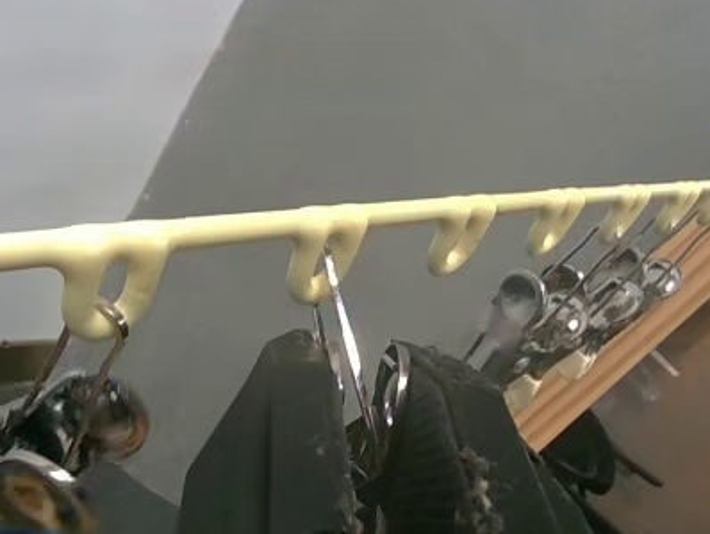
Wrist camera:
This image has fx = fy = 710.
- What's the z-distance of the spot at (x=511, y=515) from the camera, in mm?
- Its depth is about 66 millimetres.
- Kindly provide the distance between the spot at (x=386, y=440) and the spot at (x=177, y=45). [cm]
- Looks like 90.7 centimetres.
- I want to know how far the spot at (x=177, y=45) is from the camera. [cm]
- That's 90.9 centimetres.
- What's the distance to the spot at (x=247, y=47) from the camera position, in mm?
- The spot at (x=247, y=47) sits about 967 millimetres away.
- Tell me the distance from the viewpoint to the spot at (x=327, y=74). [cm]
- Roughly 91.0 centimetres.
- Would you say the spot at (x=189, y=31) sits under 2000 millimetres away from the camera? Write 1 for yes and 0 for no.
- 1
